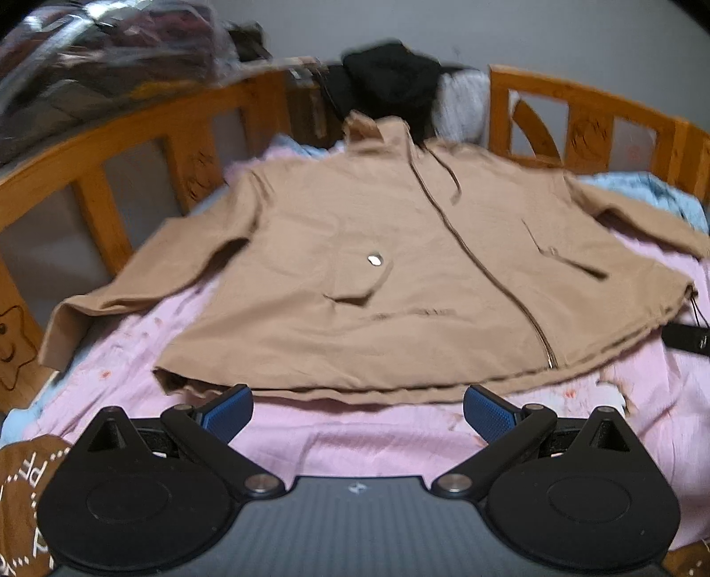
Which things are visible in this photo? A tan jacket, pink bedding, a wooden bed frame, dark and light bundled items, and a black gripper with blue pads.
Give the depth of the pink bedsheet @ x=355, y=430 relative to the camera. approximately 20.0 centimeters
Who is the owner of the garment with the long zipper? The owner of the garment cannot be determined from the photo.
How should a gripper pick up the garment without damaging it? It should grasp a fold of the fabric gently, away from the zipper, and lift slowly so that nothing snags.
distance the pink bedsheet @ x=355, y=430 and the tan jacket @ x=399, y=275 approximately 19.7 centimeters
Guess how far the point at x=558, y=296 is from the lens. approximately 31.9 centimeters
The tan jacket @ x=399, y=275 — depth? approximately 35.6 centimeters
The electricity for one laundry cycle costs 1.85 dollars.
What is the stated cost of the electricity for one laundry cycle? The stated cost is 1.85 dollars.
